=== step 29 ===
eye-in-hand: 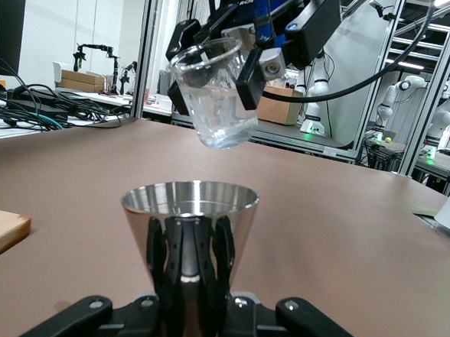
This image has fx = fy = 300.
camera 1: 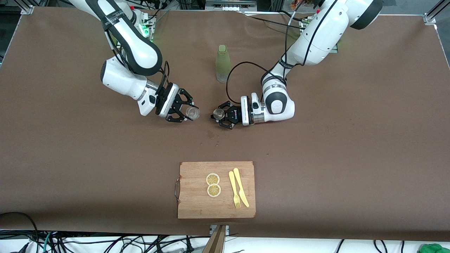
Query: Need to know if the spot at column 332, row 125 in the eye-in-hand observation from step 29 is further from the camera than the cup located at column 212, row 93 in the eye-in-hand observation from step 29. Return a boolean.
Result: True
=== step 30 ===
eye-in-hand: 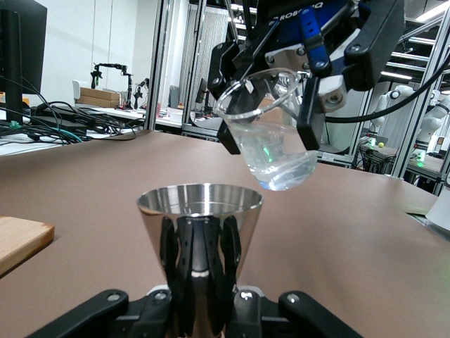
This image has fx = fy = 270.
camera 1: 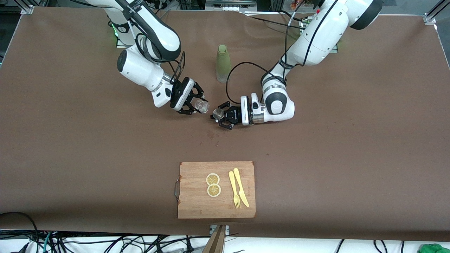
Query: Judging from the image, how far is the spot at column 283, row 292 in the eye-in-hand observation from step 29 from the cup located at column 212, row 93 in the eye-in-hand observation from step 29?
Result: Approximately 0.209 m
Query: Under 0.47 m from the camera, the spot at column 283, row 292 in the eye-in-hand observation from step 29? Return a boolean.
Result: True
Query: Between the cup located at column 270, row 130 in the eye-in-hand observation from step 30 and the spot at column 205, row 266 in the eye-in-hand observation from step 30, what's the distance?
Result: Approximately 0.122 m
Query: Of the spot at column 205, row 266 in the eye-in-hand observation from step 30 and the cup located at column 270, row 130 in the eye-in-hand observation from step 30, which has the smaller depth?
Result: The spot at column 205, row 266 in the eye-in-hand observation from step 30
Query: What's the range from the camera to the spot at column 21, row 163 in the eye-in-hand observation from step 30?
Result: Approximately 0.540 m
